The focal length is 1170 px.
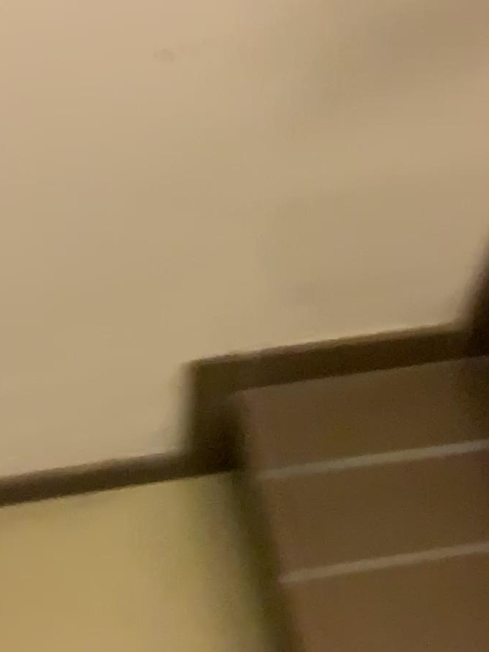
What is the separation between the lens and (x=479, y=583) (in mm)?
1111

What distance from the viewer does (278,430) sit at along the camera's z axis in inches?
47.1

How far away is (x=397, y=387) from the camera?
1.22 metres

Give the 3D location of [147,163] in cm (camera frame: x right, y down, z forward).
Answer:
(-8, -13, 91)

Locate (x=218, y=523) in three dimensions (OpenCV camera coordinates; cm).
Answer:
(-3, 22, 133)

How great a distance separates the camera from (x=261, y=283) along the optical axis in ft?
3.53

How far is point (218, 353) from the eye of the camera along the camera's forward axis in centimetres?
116

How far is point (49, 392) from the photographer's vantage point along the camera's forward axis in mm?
1152

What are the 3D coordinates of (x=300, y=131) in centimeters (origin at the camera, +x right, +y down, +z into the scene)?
(4, -15, 91)

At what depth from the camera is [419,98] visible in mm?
909

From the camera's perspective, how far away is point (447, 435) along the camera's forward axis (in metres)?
1.20

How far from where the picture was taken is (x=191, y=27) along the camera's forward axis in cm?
80
